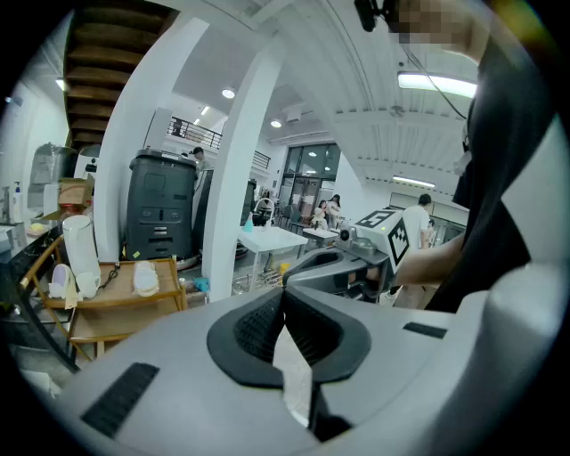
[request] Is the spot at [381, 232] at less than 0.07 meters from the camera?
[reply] No.
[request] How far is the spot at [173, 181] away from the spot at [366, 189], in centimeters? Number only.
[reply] 570.2
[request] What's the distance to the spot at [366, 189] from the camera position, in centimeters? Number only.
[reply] 467.1
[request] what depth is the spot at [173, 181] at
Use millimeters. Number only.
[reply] 871
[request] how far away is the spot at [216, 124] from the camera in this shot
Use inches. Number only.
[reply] 185.9
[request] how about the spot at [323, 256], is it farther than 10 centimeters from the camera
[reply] Yes.
